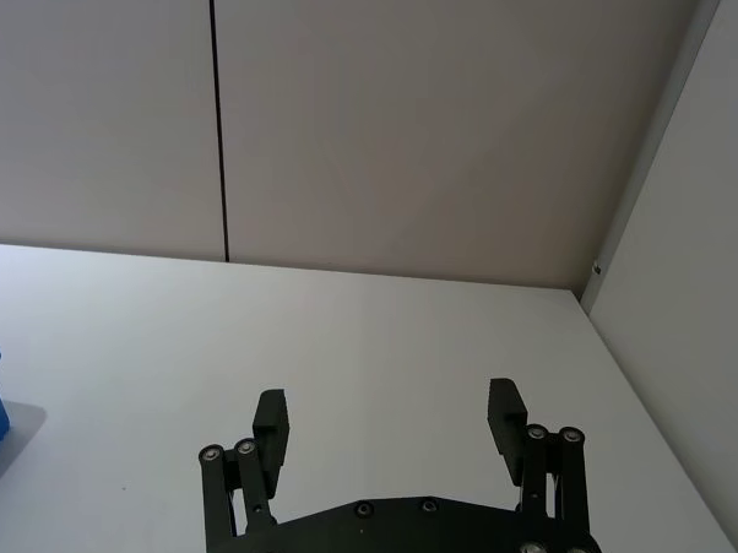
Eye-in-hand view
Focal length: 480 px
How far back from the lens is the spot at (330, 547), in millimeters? 103 mm.
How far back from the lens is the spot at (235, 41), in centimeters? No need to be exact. 45 cm.
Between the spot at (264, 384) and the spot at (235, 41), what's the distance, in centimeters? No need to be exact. 32 cm.
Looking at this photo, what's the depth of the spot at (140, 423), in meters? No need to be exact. 0.37 m.
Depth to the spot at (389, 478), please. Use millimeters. 355 mm.
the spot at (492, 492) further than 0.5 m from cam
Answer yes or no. No.
